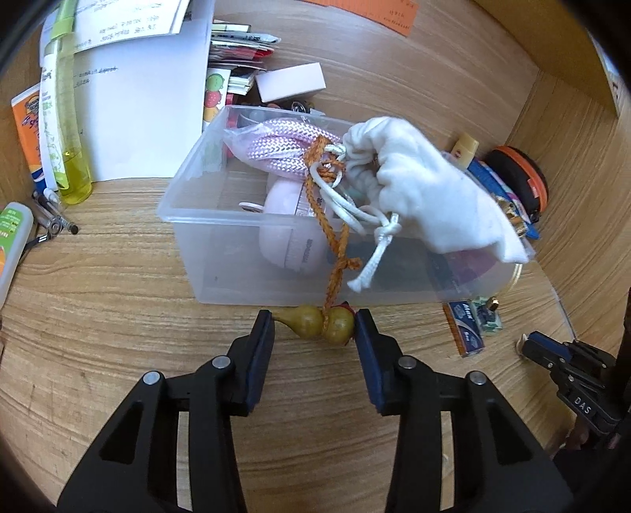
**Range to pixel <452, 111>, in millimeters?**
approximately 321mm

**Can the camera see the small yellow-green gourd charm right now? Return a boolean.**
true

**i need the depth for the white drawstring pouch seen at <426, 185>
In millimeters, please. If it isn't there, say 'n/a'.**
approximately 74mm

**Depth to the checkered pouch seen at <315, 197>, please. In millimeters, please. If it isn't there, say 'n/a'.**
n/a

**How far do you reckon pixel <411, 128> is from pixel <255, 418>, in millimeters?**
approximately 152mm

